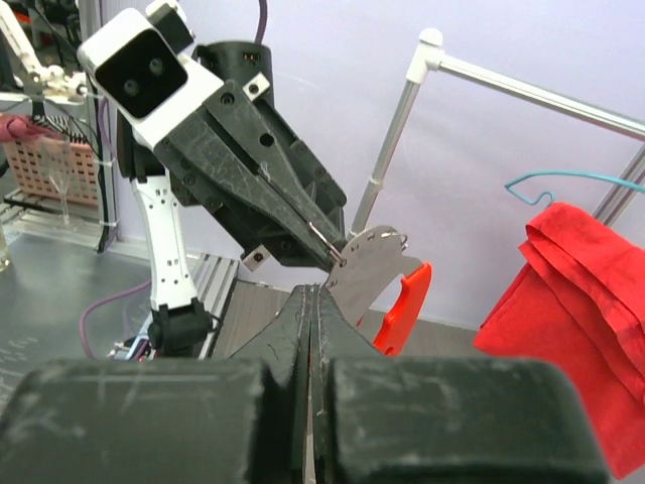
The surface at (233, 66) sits 0.287 m from the camera.
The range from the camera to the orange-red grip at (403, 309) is 0.190 m.
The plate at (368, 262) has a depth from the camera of 0.179 m.
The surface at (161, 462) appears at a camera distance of 0.029 m.
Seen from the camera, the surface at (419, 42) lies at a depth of 0.497 m.
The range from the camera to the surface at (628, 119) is 0.458 m.
